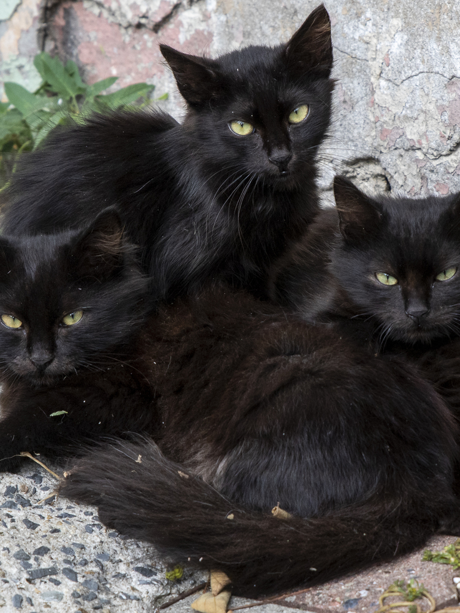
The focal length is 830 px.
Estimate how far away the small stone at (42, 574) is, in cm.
257.8
